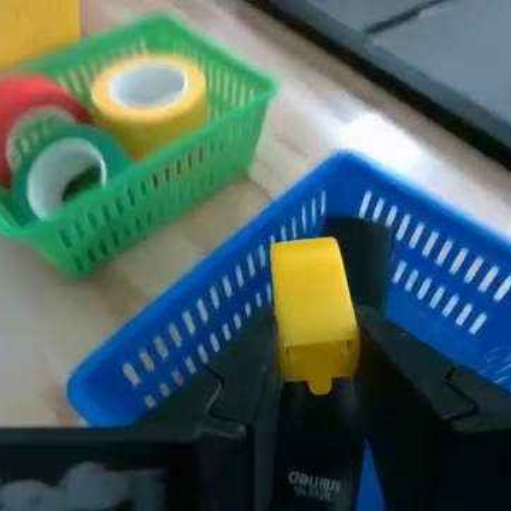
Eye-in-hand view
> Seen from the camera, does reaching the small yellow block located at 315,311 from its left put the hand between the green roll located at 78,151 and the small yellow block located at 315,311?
yes
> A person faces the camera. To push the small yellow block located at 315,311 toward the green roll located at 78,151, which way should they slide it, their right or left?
right
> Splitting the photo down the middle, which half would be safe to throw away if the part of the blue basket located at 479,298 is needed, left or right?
left
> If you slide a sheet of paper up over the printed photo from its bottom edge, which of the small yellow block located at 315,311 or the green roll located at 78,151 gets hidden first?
the small yellow block
